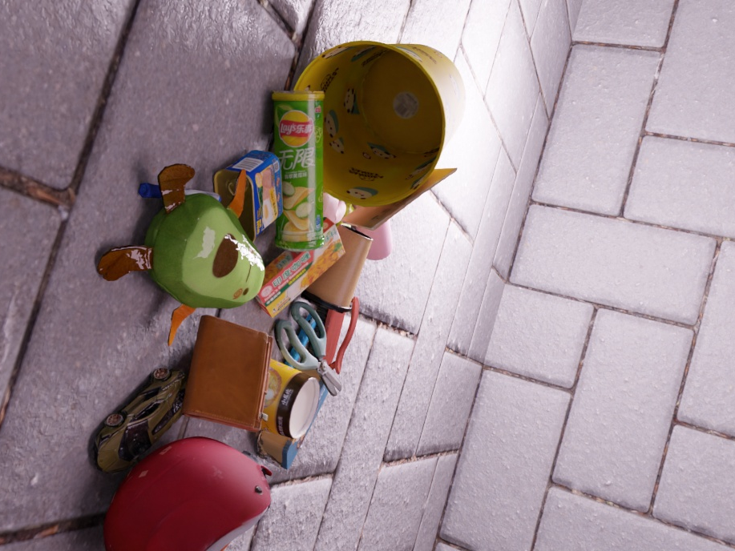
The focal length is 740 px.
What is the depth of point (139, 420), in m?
0.860
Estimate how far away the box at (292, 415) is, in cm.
123.1
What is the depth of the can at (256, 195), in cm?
96.0
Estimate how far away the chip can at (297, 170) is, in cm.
101.8
